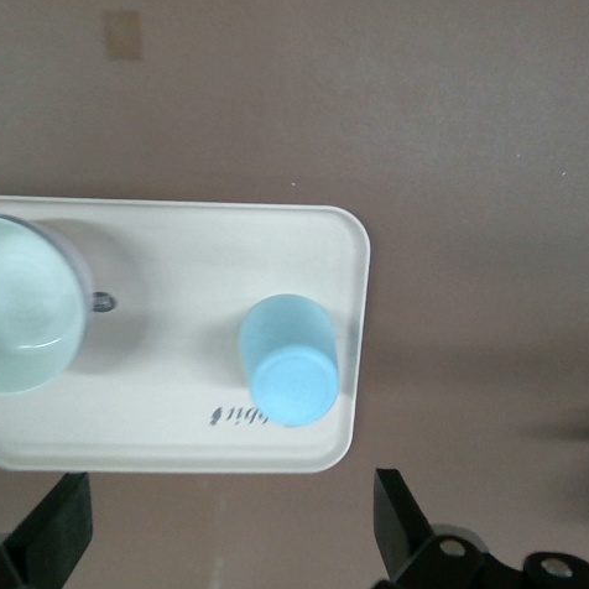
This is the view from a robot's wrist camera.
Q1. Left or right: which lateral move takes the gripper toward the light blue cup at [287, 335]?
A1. Right.

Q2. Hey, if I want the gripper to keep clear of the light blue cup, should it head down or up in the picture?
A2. Down.

